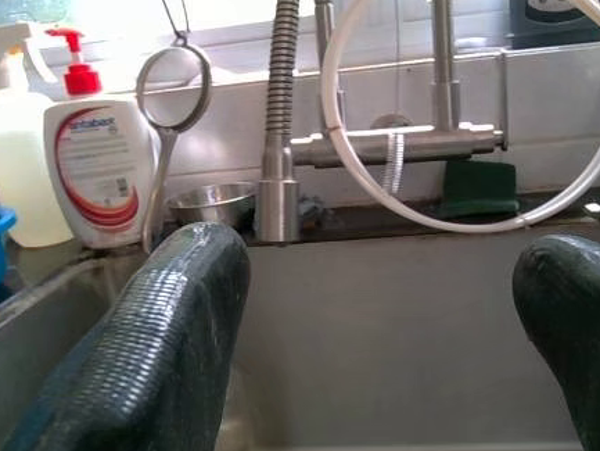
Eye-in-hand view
**Which of the spot at pixel column 158, row 337 or the spot at pixel column 252, row 82 is the shorter distance from the camera?**
the spot at pixel column 158, row 337

**The spot at pixel column 57, row 110 is how far from the camera?**
about 48.4cm

**Estimate the camera's range to the spot at pixel column 524, row 215.**
about 42.8cm

